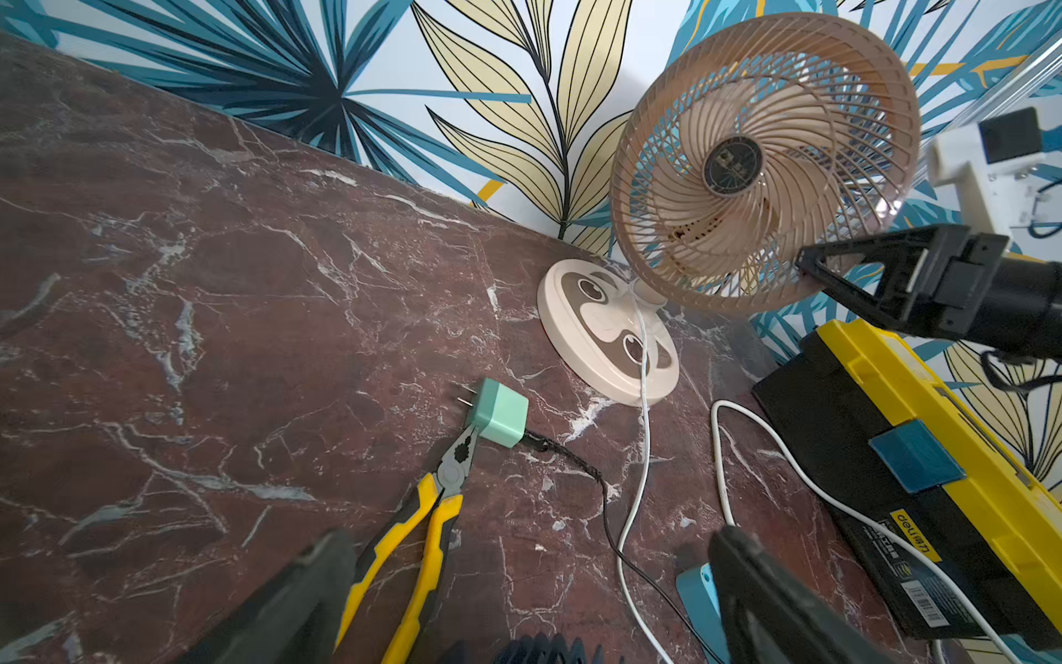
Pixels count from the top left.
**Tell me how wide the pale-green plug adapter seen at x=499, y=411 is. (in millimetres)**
46

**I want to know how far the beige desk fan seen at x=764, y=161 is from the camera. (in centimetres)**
35.0

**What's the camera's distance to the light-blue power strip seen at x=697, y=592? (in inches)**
12.2

